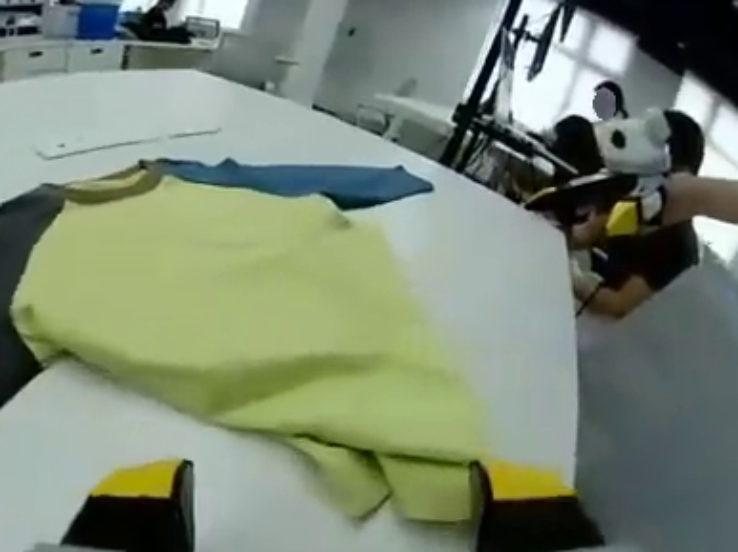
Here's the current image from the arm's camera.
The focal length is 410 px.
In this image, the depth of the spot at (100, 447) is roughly 13.5 cm.
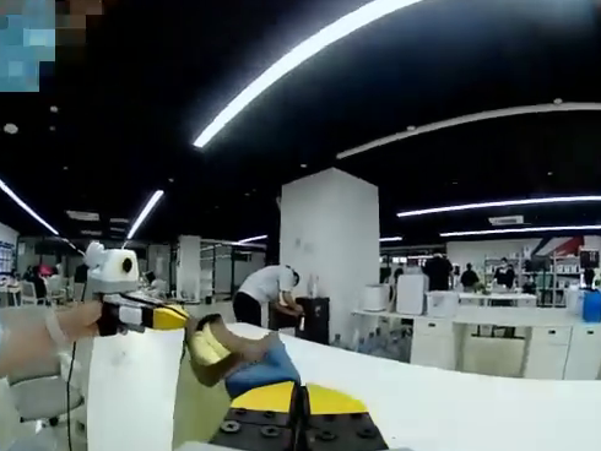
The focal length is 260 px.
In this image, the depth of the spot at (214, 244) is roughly 547.2 cm.
